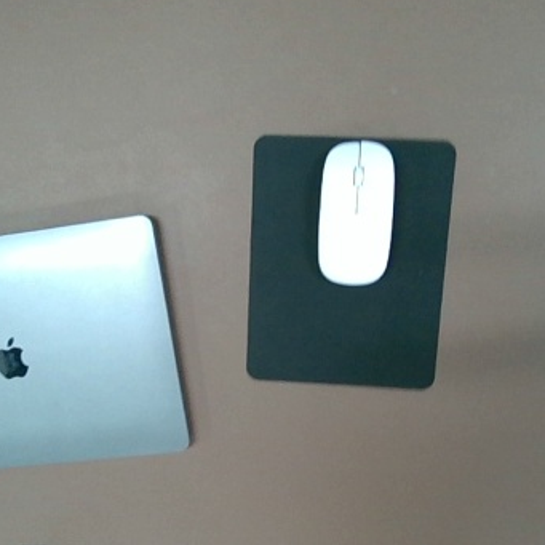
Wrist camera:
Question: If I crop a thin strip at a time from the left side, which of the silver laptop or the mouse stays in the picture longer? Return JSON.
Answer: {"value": "the mouse"}

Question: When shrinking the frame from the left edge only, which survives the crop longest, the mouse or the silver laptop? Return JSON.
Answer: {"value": "the mouse"}

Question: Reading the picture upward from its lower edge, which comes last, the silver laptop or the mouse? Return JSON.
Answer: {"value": "the mouse"}

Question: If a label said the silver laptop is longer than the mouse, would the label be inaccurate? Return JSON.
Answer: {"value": "no"}

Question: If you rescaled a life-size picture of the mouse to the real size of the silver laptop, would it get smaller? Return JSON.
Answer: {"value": "no"}

